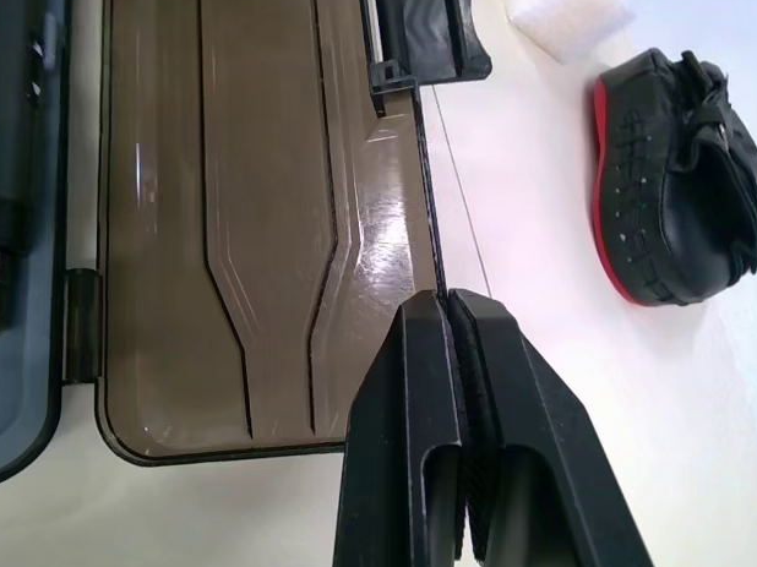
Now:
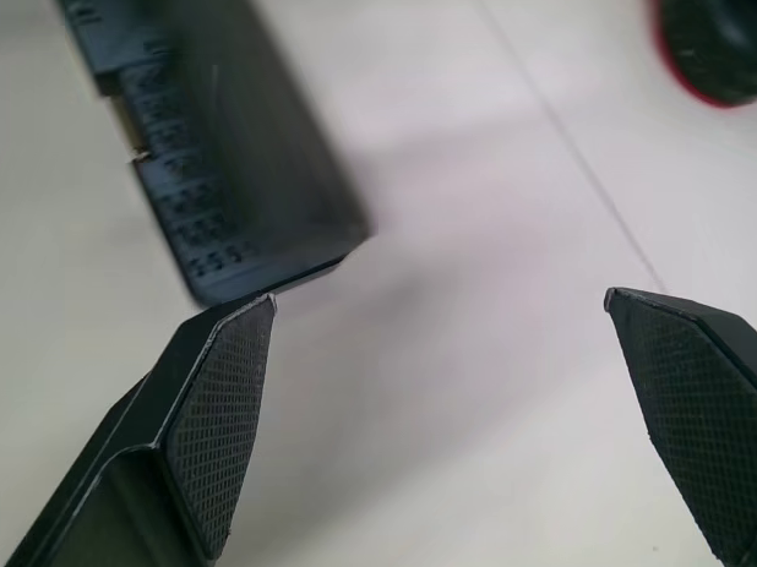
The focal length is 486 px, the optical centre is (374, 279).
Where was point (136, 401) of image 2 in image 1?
on the gripper
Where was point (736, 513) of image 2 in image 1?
on the gripper
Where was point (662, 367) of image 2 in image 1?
on the gripper
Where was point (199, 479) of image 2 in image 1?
on the gripper
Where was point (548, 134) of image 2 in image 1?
[476, 284]
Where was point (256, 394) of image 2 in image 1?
on the gripper
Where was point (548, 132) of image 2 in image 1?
[477, 283]
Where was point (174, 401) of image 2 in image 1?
on the gripper
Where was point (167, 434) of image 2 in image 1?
on the gripper
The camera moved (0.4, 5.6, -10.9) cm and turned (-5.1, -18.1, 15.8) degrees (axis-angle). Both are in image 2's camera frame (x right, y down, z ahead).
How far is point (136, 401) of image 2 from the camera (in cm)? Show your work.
Same point in image 1: it moves with the camera, so can't triangulate
Estimated depth ≈ 6.2 cm
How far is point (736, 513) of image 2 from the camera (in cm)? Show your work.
Same point in image 1: it moves with the camera, so can't triangulate
Estimated depth ≈ 6.5 cm
